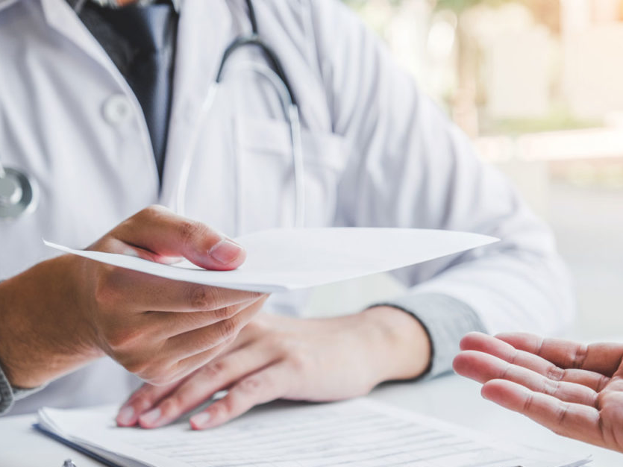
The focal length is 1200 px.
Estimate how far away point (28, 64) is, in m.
1.06
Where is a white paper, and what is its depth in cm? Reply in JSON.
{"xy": [295, 455], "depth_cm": 82.1}
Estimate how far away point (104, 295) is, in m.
0.76
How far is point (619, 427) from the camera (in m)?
0.73
